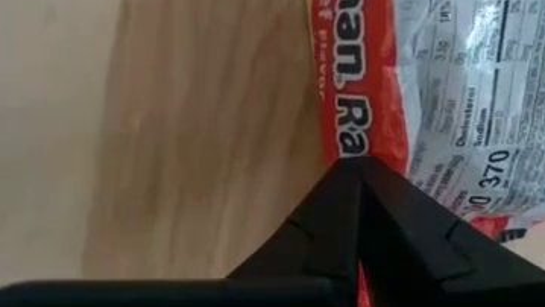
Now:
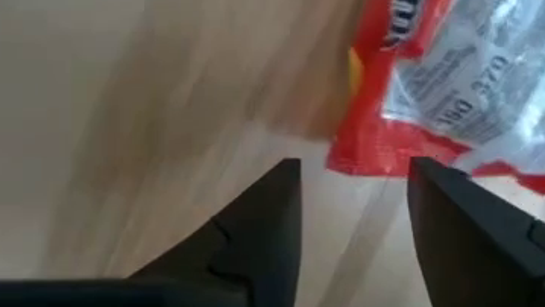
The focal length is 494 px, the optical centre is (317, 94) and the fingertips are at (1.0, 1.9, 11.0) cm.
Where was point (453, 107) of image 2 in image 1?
[470, 202]
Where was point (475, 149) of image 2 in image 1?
[518, 216]
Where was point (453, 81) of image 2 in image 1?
[456, 185]
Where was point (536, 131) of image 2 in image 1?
out of view
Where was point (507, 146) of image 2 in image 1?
out of view
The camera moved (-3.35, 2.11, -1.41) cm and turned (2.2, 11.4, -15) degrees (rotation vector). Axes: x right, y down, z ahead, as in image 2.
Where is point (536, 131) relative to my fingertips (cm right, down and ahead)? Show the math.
In image 1: out of view, so can't triangulate
Depth by eye ~ 14.3 cm
Right of the camera = (x - centre x) * depth / focal length = (536 - 317) * 14.3 / 494 = 6.3 cm
Down from the camera = (y - centre y) * depth / focal length = (131 - 94) * 14.3 / 494 = 1.1 cm
From the fingertips = (right, down, depth) - fingertips = (6.3, 1.1, 14.3) - (1.0, 1.9, 11.0) = (5.3, -0.8, 3.3) cm
Is that point where the fingertips would close? no
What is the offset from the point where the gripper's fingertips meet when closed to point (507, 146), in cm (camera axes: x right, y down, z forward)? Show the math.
In image 1: out of view, so can't triangulate
Depth by eye ~ 14.1 cm
Right of the camera = (x - centre x) * depth / focal length = (507 - 317) * 14.1 / 494 = 5.4 cm
Down from the camera = (y - centre y) * depth / focal length = (146 - 94) * 14.1 / 494 = 1.5 cm
From the fingertips = (right, down, depth) - fingertips = (5.4, 1.5, 14.1) - (1.0, 1.9, 11.0) = (4.4, -0.4, 3.1) cm
Is that point where the fingertips would close? no
